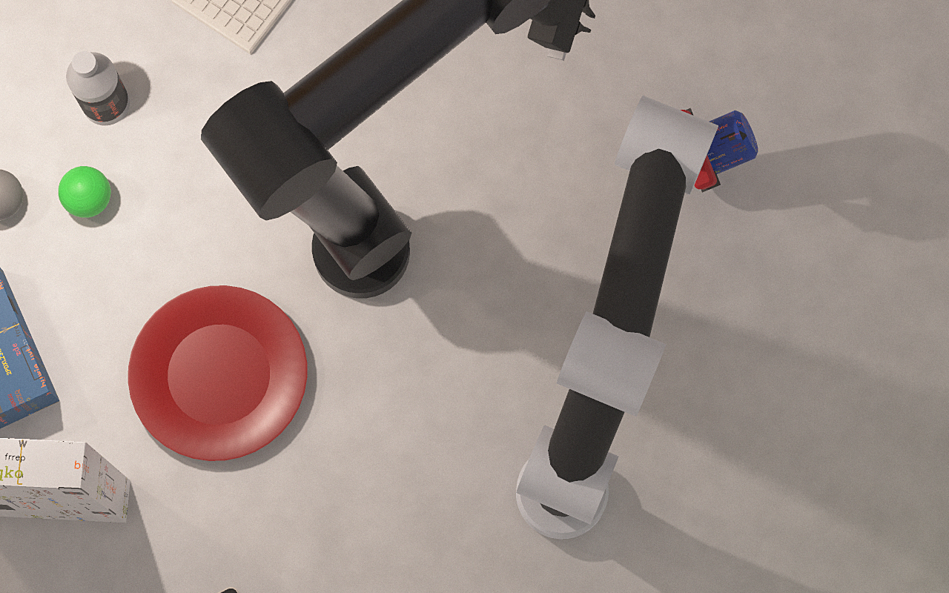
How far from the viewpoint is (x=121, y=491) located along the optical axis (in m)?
2.311

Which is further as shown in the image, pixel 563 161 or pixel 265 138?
pixel 563 161

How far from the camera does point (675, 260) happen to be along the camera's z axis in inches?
96.00

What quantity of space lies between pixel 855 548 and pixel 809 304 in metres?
0.318

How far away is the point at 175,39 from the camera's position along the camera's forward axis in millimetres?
2513

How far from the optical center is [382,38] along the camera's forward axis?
193.3 centimetres

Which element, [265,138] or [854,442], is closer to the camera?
[265,138]

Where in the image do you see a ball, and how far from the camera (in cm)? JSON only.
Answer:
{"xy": [84, 191], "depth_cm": 239.3}

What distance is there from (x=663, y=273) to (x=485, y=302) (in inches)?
14.73

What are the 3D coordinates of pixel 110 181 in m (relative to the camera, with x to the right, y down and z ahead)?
(-0.477, -0.150, 2.464)

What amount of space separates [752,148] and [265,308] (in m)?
0.649

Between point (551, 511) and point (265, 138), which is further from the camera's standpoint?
point (551, 511)

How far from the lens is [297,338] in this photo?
2.395m

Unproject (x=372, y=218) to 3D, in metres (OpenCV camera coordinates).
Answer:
(-0.121, -0.093, 2.236)

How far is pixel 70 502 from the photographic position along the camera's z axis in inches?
86.35

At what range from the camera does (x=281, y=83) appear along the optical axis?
2498mm

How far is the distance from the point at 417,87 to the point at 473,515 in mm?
574

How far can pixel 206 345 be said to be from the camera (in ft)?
7.893
